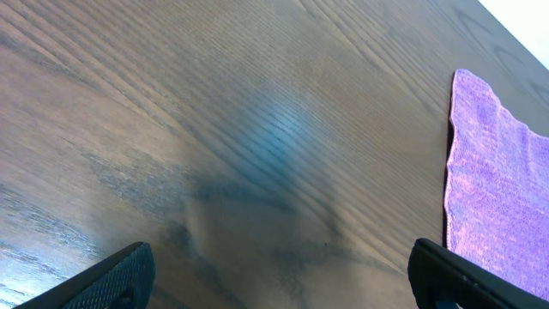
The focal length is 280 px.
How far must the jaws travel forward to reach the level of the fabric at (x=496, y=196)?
0.188m
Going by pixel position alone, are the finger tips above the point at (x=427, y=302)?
yes
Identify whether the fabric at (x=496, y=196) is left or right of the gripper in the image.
right
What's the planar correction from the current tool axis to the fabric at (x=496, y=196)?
right by 0.248m, down by 0.107m
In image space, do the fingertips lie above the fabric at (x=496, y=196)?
no
